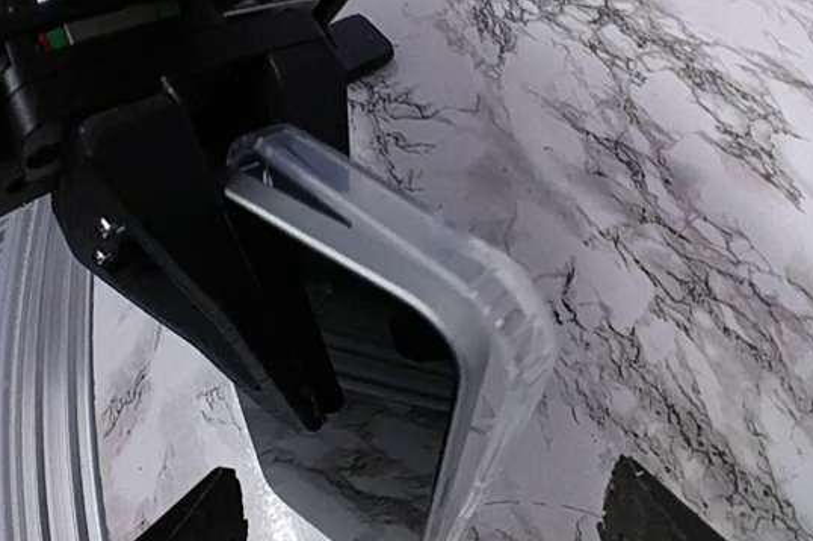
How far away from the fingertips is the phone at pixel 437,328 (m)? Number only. 0.045
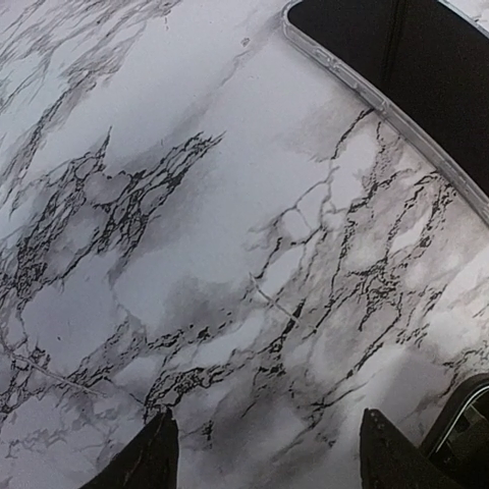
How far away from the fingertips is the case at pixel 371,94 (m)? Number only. 0.123
